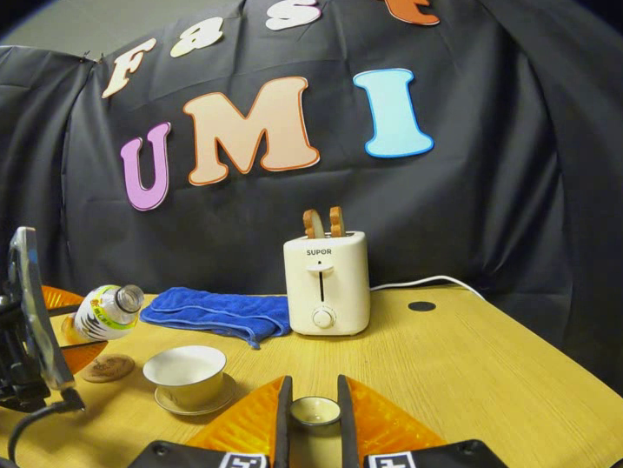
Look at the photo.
> What is the depth value of point (126, 174) in centimetres? Just the number.
85.1
> What is the Euclidean distance between point (162, 211) and point (258, 334) in centimetres? Just the number.
63.8
> How much distance separates the camera from point (443, 363) in centimetres? Just the number.
27.8
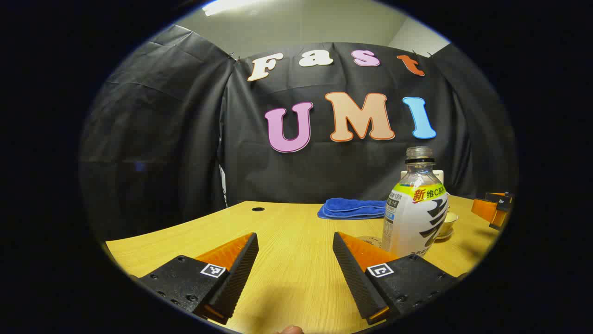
> What is the depth value of point (345, 271) in centimetres? Just the number.
8.7
> What is the Euclidean distance between point (329, 186) and point (197, 247) in centimetres? Just the number.
64.0
> How much distance separates the camera from point (253, 238) in centimetres? Just the number.
12.9
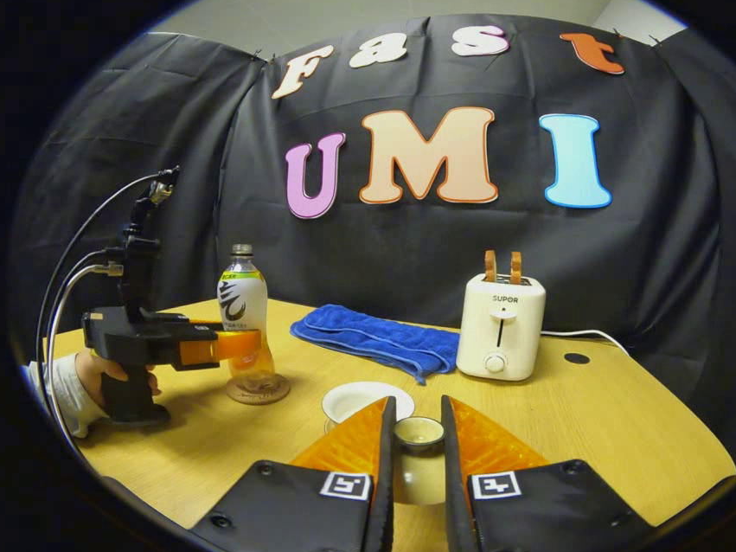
> What is the depth value of point (371, 105) in centimetres? Just the number.
74.8
> What is the Euclidean distance between point (464, 383) and point (289, 375) in centimetres? Just the number.
27.6
> How much distance separates the camera from point (480, 467) in centimetres? Just the number.
6.5
